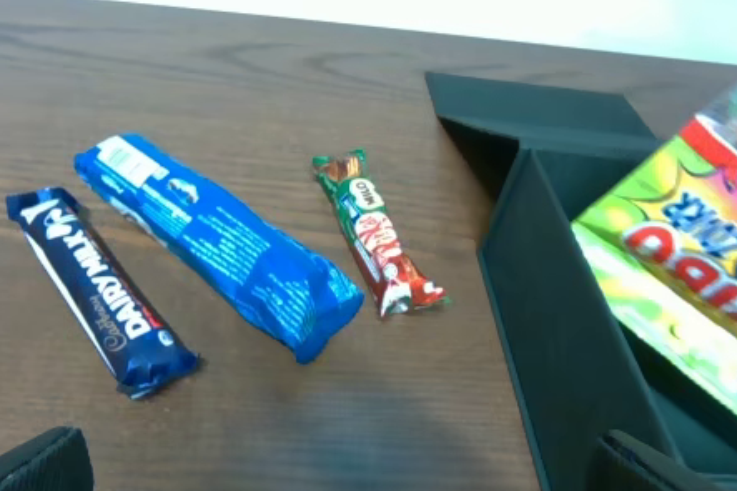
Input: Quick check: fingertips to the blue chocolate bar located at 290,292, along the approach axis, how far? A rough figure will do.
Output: ~15 centimetres
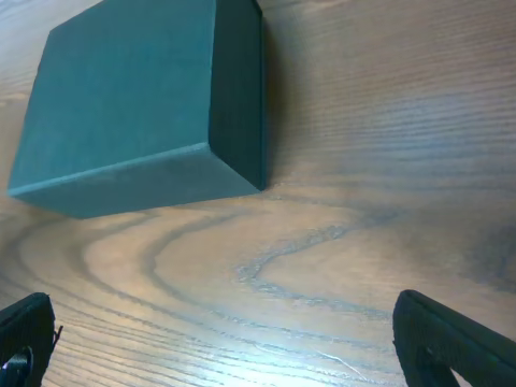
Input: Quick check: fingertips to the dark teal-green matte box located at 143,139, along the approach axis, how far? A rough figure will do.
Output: ~15 centimetres
